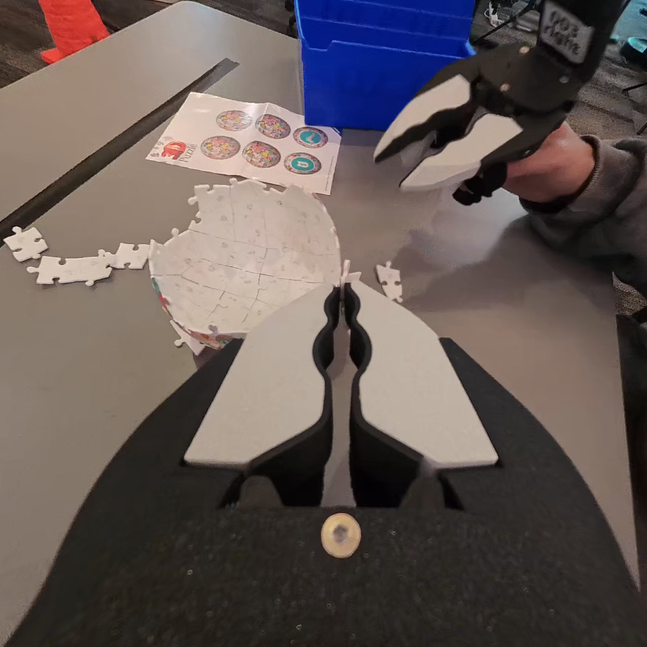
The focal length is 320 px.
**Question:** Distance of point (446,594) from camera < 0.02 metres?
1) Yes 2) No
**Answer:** 2

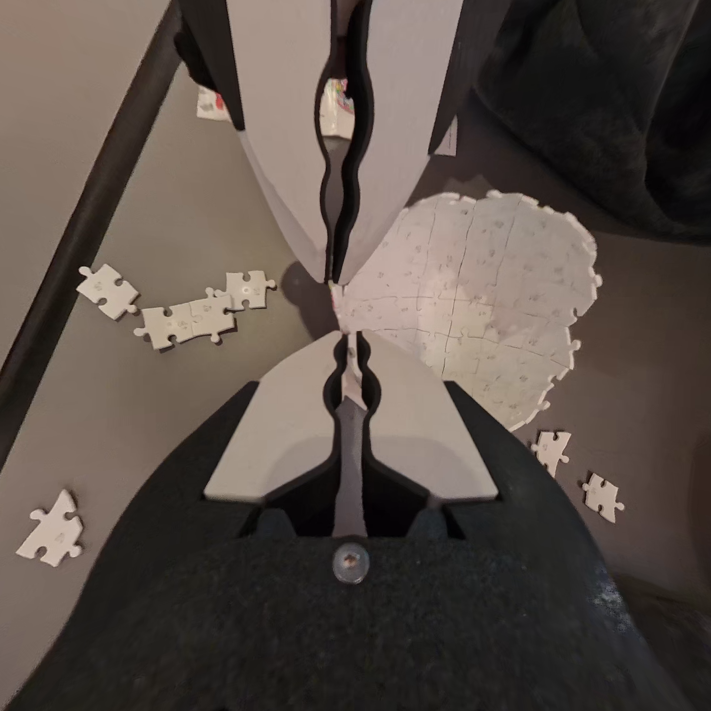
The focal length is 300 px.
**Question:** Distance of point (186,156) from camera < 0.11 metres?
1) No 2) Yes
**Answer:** 1

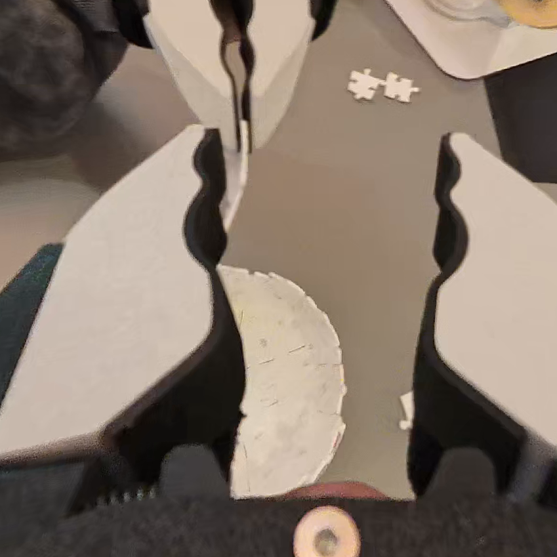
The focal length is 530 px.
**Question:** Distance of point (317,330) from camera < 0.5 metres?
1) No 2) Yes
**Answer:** 2

